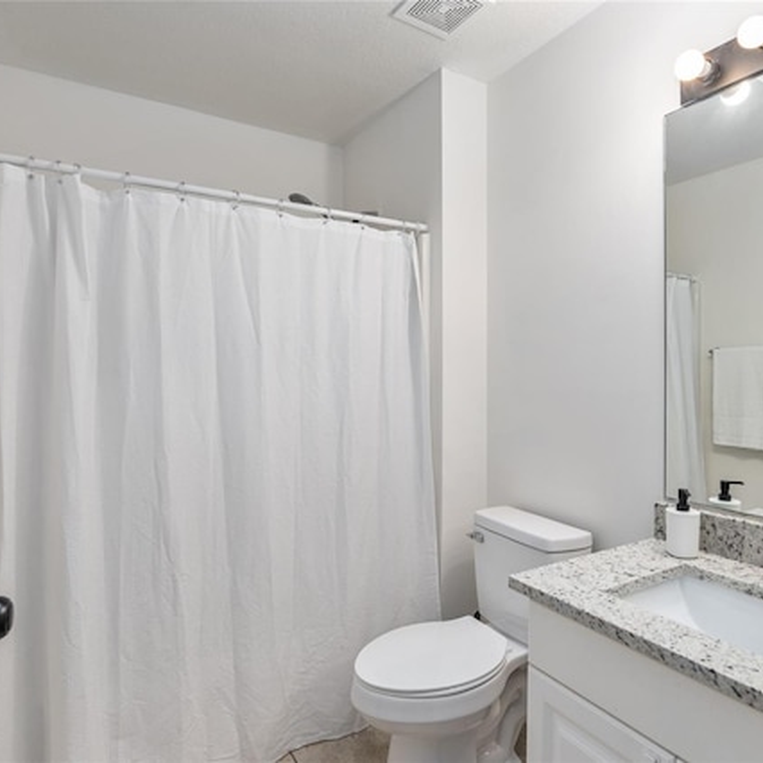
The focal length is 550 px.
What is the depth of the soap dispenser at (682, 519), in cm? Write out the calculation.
Opposite edges: (682, 487), (682, 559)
Real size ~ 18.0 cm
Size in pixels = 559 - 487 = 72 px
Depth = focal length * real size / size in pixels = 550 * 18.0 / 72 = 137.5 cm
